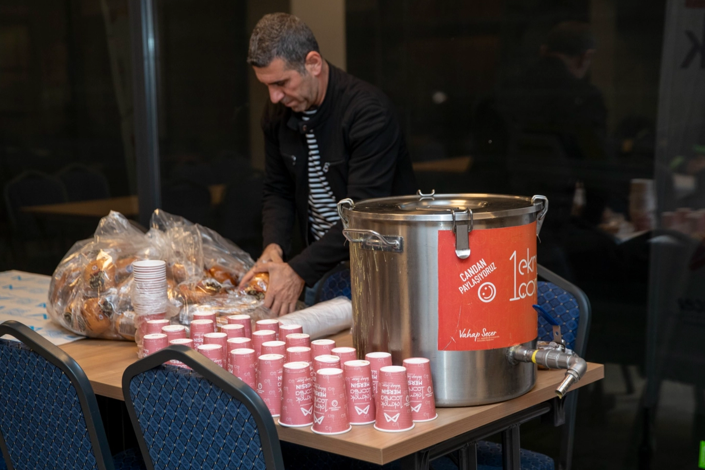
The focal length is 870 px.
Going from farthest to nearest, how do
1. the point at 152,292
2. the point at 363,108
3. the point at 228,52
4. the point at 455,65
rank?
the point at 228,52
the point at 455,65
the point at 363,108
the point at 152,292

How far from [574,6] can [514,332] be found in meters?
1.50

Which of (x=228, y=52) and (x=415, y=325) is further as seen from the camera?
(x=228, y=52)

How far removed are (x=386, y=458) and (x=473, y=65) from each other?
6.08 feet

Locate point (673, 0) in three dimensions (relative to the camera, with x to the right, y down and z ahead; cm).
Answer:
(93, -68, 252)

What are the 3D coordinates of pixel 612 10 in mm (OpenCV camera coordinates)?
(785, -678, 2616)

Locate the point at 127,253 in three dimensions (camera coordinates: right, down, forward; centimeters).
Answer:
(-57, 5, 219)

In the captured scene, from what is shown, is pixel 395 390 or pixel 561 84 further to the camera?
pixel 561 84

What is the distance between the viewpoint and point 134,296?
6.57 ft

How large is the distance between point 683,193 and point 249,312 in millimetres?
1373

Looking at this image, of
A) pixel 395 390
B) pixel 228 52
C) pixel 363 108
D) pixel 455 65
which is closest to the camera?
pixel 395 390

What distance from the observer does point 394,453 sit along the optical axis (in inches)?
52.7

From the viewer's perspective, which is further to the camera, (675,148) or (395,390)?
(675,148)

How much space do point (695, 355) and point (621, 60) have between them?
0.92m

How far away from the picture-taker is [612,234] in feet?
8.91

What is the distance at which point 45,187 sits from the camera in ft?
14.8

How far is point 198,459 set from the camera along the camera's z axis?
140 centimetres

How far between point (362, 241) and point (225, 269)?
830 mm

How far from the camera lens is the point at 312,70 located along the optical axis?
8.07ft

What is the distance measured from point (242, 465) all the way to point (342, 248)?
104 centimetres

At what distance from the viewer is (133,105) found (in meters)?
3.88

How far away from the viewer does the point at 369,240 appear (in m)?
1.52

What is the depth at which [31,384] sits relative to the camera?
5.42 feet
